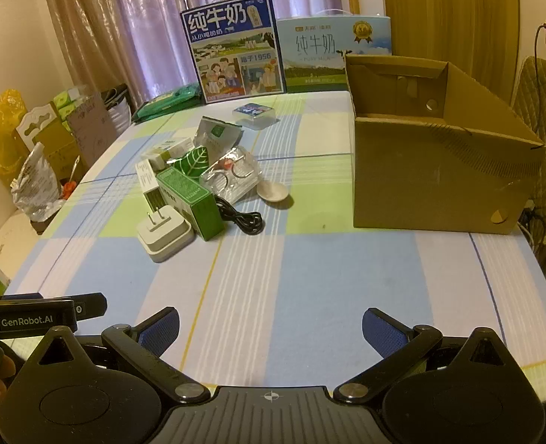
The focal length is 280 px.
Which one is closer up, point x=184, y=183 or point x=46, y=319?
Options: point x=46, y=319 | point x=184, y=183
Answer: point x=46, y=319
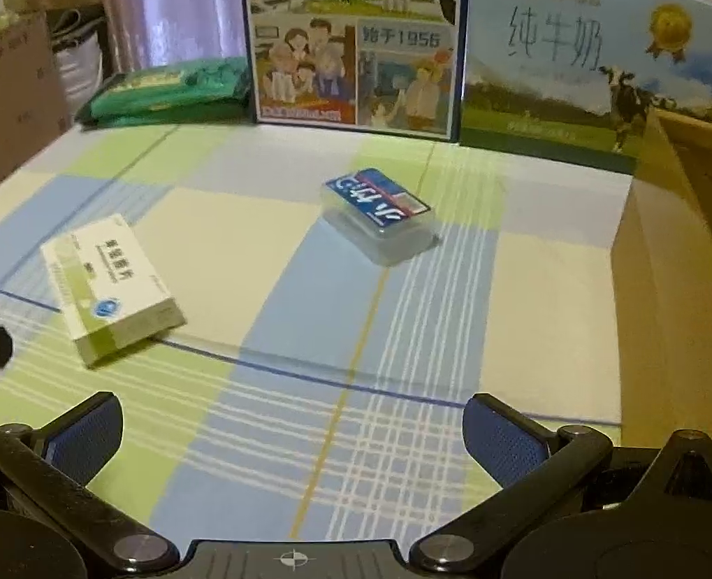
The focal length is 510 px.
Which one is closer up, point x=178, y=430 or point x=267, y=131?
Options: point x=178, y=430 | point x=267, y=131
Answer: point x=178, y=430
